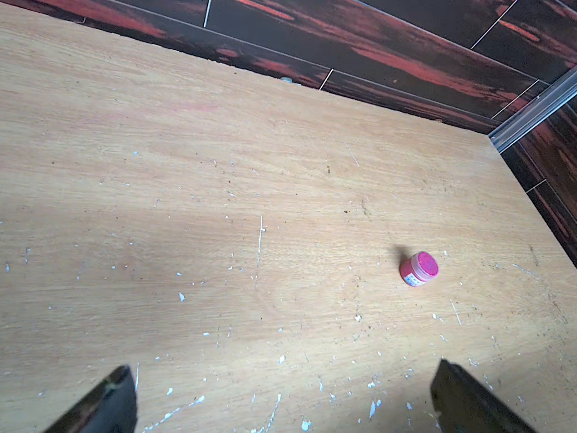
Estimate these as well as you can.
remaining end effector advance to the magenta plastic paint jar (meters) = 0.237
the magenta plastic paint jar left-right offset from the jaws (meters; count right as positive) = 0.166
